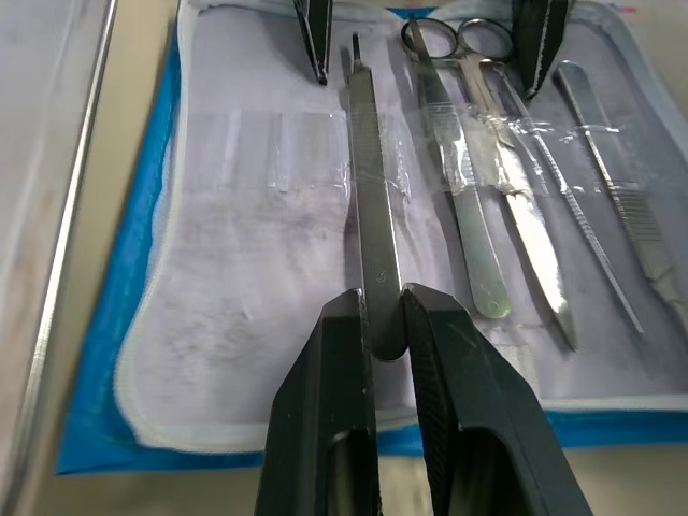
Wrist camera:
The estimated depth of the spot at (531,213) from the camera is 12 centimetres.
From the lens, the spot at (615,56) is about 17 centimetres away.
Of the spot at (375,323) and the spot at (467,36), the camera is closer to the spot at (375,323).
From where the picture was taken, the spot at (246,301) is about 11 centimetres away.
